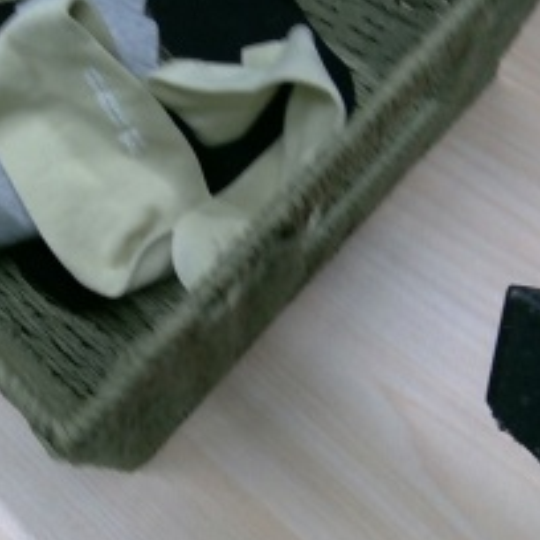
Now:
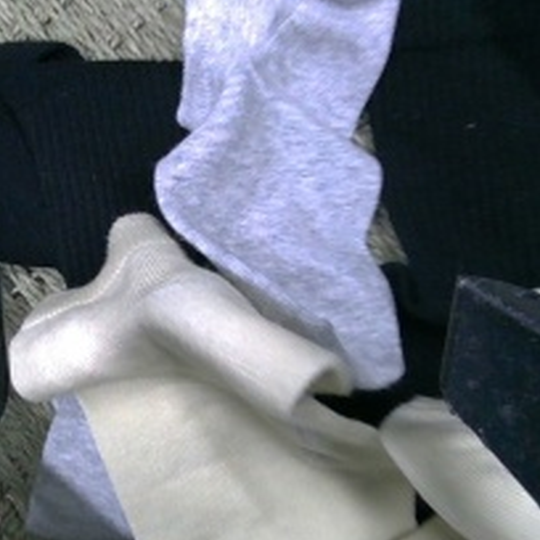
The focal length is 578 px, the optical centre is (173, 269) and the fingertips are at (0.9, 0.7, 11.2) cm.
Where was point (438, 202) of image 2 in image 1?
[191, 34]
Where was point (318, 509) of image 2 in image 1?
[142, 180]
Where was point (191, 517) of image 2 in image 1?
[64, 195]
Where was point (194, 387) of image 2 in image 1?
[54, 114]
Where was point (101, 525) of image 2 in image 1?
[9, 223]
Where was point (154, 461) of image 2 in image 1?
[36, 162]
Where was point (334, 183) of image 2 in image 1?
[131, 31]
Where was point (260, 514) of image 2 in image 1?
[107, 190]
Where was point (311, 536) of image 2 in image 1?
[140, 195]
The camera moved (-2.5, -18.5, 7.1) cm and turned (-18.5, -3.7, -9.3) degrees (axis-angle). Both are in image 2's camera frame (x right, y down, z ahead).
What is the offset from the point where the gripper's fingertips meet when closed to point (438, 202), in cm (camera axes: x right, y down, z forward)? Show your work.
Match in image 1: (191, 34)
Lens distortion: small
Corrected for the turn = (191, 34) rotated by (18.5, 3.7, 9.3) degrees = (301, -217)
Parallax in y = -217 - 202 = -419 px
Pixels from centre = -217 - 269 = -486 px
Depth = (focal length × move down - pixels from centre × move ahead) / parallax = (578 × (-18.5) - (-486) × 7.1) / (-419) = (-10693 - (-3450.6)) / (-419) = -7242.4 / (-419) = 17.3 cm
Right of the camera = (x - centre x) × depth / focal length = (438 - 173) × 17.3 / 578 = 7.9 cm
Down from the camera = (y - centre y) × depth / focal length = (202 - 269) × 17.3 / 578 = -2.0 cm
From the fingertips = (right, down, depth) - fingertips = (7.9, -2.0, 17.3) - (0.9, 0.7, 11.2) = (7.0, -2.7, 6.1) cm
Between the fingers? no
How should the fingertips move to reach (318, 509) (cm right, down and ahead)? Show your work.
Match in image 1: (142, 180)
Lens distortion: small
Corrected for the turn = (142, 180) rotated by (18.5, 3.7, 9.3) degrees = (211, -29)
Parallax in y = -29 - 509 = -538 px
Pixels from centre = -29 - 269 = -298 px
Depth = (focal length × move down - pixels from centre × move ahead) / parallax = (578 × (-18.5) - (-298) × 7.1) / (-538) = (-10693 - (-2115.8)) / (-538) = -8577.2 / (-538) = 15.9 cm
Right of the camera = (x - centre x) × depth / focal length = (318 - 173) × 15.9 / 578 = 4.0 cm
Down from the camera = (y - centre y) × depth / focal length = (509 - 269) × 15.9 / 578 = 6.6 cm
From the fingertips = (right, down, depth) - fingertips = (4.0, 6.6, 15.9) - (0.9, 0.7, 11.2) = (3.1, 5.9, 4.7) cm
Between the fingers? no
